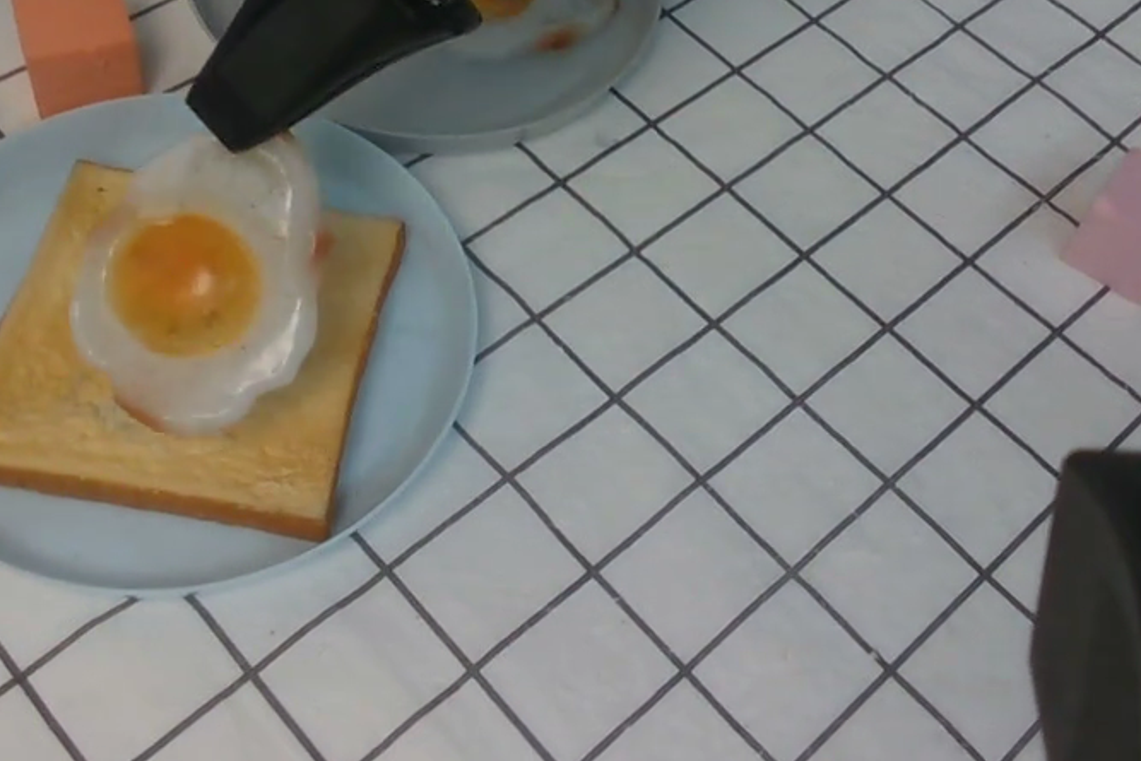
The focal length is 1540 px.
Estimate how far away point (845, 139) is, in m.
0.610
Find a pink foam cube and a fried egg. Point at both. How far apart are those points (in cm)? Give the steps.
Pink foam cube: pixel (1129, 241), depth ≈ 54.9 cm
Fried egg: pixel (194, 310), depth ≈ 44.9 cm
Offset in the image plane ≈ 30.9 cm
Depth offset = 54.9 - 44.9 = 10.0 cm
Total distance = √(offset in the image plane² + depth offset²) = √(30.9² + 10.0²) = 32.5 cm
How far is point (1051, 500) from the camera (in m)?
0.105
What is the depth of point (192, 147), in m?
0.461
